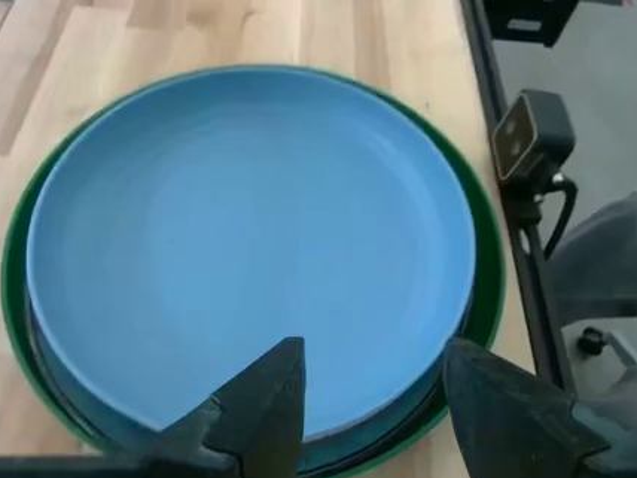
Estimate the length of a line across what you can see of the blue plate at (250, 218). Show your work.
True span ≈ 19.2 cm
Opposite edges: (27, 257), (473, 250)
Span in pixels = √((473 − 27)² + (257 − 250)²) = 446 px
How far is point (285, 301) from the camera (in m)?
0.228
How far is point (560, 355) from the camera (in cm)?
27.0
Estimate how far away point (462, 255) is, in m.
0.221
